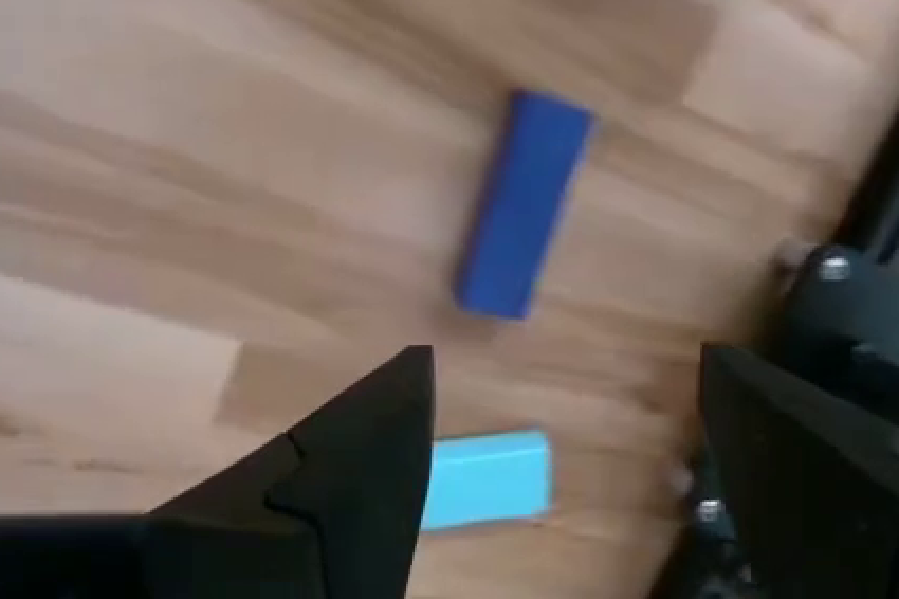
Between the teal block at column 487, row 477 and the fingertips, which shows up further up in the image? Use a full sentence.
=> The fingertips are further up in the image.
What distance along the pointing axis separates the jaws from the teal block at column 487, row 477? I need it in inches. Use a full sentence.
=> Projected onto the approach axis, the distance from the fingertips to the teal block at column 487, row 477 comes to 4.7 in.
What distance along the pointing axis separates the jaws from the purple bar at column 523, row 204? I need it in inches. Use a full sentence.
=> Projected onto the approach axis, the distance from the fingertips to the purple bar at column 523, row 204 comes to 5.0 in.
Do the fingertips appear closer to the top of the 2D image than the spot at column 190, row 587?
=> Yes.
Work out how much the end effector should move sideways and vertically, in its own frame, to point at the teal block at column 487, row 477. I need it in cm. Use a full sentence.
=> Aligning the claw with the teal block at column 487, row 477 in the gripper's own frame takes 1.9 cm left and 11.7 cm down.
